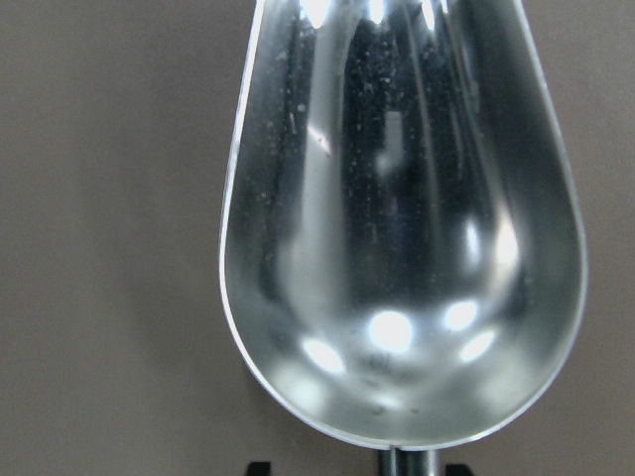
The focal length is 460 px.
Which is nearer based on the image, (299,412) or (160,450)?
(299,412)

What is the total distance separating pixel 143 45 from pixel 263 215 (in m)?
0.073

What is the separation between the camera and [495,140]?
0.506 ft

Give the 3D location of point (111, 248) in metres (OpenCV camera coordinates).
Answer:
(-0.075, 0.004, 0.167)

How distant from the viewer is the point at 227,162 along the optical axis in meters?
0.164

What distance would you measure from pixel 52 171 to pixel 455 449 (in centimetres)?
18.1

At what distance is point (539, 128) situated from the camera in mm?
156

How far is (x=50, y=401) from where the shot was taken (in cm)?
17.4

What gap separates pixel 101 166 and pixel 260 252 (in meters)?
0.066

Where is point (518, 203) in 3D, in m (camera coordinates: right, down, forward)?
(0.068, -0.011, 0.157)

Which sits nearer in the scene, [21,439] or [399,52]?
[399,52]

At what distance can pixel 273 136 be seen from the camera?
0.505 feet

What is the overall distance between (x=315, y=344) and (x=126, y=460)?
0.294 feet

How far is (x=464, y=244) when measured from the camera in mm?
156

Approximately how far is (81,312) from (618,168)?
201mm

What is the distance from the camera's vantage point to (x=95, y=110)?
0.162 m

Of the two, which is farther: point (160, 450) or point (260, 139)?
point (160, 450)

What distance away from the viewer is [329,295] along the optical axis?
15.7 centimetres

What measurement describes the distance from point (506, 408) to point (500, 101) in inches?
3.89

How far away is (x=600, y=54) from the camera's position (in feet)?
0.518

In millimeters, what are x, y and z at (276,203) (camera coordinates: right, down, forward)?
(-14, -11, 156)
